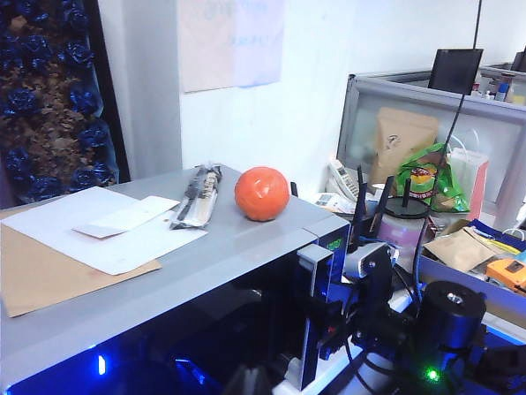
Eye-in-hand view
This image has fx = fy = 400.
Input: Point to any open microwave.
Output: I can't spot any open microwave.
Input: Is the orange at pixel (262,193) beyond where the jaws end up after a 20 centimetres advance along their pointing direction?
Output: Yep
